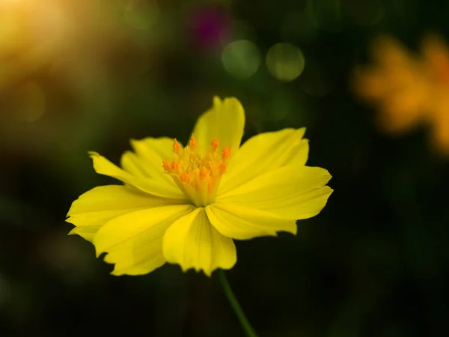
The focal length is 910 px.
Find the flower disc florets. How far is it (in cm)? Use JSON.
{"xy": [197, 170], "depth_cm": 20.1}
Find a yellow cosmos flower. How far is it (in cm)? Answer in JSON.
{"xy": [199, 194], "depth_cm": 19.9}
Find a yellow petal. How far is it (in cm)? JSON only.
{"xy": [109, 207], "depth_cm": 19.1}
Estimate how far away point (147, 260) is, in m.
0.175
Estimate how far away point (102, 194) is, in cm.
19.2
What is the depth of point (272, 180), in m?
0.195
